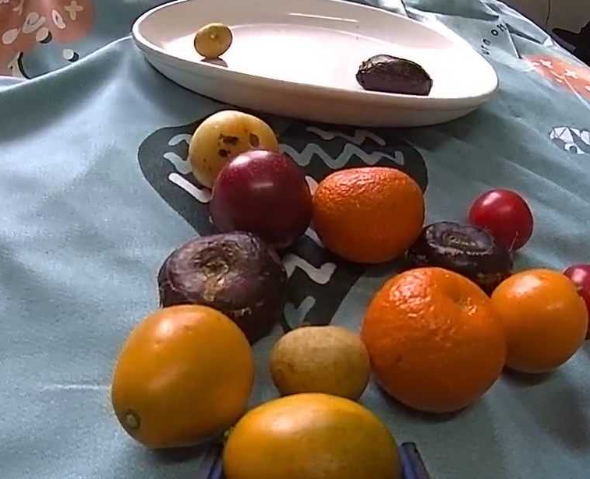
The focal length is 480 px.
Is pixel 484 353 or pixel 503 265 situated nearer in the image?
pixel 484 353

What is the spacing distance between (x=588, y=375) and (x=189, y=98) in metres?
0.258

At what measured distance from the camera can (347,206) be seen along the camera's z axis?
176 mm

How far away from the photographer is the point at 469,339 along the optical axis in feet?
0.412

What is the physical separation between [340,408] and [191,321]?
0.044 meters

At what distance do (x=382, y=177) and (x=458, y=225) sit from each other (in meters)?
0.043

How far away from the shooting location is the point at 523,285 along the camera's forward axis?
15.4cm

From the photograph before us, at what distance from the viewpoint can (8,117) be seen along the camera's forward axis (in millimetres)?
239

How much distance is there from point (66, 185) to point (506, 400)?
0.201m

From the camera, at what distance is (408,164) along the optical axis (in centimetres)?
24.4

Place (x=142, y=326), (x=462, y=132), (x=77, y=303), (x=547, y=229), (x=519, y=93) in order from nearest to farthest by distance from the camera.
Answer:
1. (x=142, y=326)
2. (x=77, y=303)
3. (x=547, y=229)
4. (x=462, y=132)
5. (x=519, y=93)

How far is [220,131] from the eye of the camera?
0.196 meters

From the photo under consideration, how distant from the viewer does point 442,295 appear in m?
0.134

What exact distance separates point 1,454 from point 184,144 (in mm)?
168

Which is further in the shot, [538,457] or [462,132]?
[462,132]

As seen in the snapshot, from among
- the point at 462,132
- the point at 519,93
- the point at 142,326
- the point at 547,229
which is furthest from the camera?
the point at 519,93

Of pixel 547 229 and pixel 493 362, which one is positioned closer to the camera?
pixel 493 362

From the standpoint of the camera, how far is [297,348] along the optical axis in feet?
0.433

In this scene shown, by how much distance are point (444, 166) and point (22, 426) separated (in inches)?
9.18

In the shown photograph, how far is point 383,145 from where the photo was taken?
25.8 cm

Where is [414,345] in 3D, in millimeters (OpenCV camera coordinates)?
(33, 29, 127)

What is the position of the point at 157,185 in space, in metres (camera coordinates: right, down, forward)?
(-0.061, -0.025, 0.208)

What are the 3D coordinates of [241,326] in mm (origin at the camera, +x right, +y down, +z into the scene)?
(-16, 26, 143)
